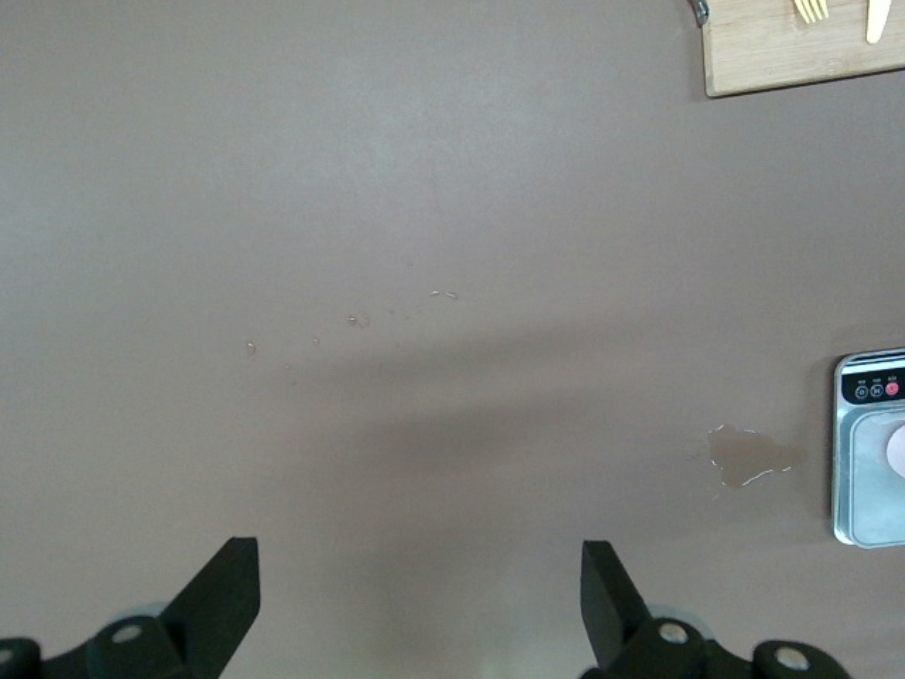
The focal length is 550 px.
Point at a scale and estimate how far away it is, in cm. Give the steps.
Pixel: (868, 427)
Endpoints: (868, 352), (868, 548)
Apparent span = 548 - 352 = 196 px
True span ~ 19.5 cm
Depth = focal length * true span / apparent span = 550 * 19.5 / 196 = 54.7 cm
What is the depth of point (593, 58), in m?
0.48
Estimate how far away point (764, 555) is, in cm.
58.2
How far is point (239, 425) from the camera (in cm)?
55.1
